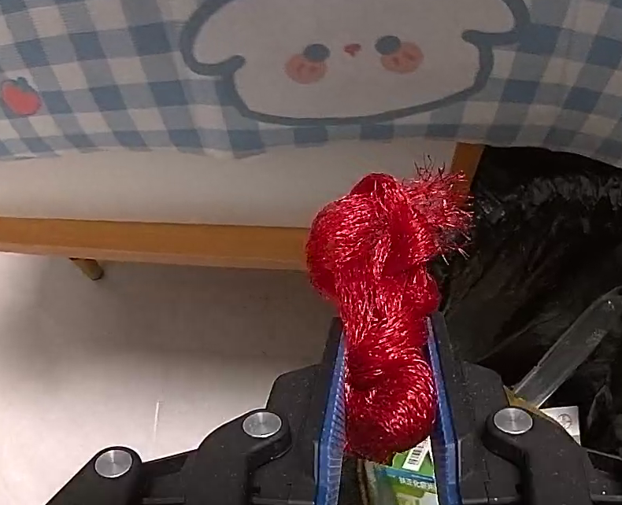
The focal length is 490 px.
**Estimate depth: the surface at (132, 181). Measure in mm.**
308mm.

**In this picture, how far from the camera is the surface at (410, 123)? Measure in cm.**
20.4cm.

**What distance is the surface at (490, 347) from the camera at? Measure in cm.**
34.8cm.

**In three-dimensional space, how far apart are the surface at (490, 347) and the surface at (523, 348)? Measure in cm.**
2.8cm.

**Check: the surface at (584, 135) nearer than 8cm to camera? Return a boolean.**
False

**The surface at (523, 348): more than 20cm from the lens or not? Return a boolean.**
True

